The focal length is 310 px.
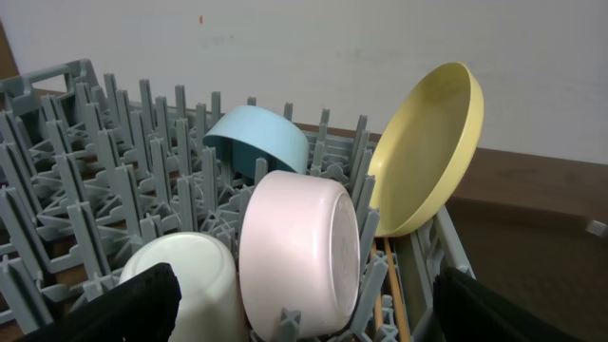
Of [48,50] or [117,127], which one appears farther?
[48,50]

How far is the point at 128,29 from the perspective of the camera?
533mm

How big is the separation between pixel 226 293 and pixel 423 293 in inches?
6.28

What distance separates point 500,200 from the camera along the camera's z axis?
18.49 inches

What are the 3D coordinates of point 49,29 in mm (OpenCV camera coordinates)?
(-450, -248, 535)

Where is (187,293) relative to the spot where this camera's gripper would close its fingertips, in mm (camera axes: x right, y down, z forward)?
(-56, 25, 52)

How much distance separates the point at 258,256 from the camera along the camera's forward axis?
16.6 cm

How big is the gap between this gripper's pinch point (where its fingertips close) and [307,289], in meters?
0.075

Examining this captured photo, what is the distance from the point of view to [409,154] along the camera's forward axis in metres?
0.346

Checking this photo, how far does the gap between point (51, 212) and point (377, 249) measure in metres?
0.335

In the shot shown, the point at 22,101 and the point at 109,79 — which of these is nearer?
the point at 22,101

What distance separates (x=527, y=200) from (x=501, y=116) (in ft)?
0.664

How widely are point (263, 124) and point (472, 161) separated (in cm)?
44.7

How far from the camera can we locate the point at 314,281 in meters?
0.165

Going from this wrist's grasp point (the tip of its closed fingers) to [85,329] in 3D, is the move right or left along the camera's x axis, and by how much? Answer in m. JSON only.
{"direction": "left", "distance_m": 0.042}

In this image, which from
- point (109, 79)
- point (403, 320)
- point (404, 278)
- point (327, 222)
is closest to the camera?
point (327, 222)

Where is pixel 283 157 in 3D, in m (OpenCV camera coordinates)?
(-0.022, -0.013, 0.289)

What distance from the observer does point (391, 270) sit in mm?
291

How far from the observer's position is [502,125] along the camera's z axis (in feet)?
2.011

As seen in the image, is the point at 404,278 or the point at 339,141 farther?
the point at 339,141

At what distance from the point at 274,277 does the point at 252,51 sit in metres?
0.476

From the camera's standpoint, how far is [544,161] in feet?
2.020

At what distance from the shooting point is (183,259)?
0.163 meters

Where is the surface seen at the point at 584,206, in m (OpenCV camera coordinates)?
(0.442, 0.056, 0.485)

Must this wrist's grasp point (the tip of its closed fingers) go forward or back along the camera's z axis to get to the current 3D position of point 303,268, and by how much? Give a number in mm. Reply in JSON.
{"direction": "forward", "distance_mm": 69}

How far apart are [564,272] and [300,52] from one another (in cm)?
48.9

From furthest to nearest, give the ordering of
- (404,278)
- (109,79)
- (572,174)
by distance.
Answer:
(572,174) > (109,79) > (404,278)
